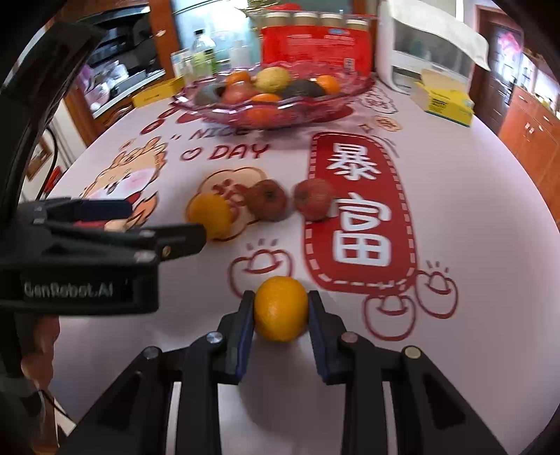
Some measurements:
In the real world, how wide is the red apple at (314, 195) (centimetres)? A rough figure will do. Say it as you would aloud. three centimetres
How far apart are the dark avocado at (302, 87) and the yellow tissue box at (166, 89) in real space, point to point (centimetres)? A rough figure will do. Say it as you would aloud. fifty-three centimetres
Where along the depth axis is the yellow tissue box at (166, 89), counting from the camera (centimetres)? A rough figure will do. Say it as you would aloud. forty-six centimetres
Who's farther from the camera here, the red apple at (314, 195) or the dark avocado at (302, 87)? the dark avocado
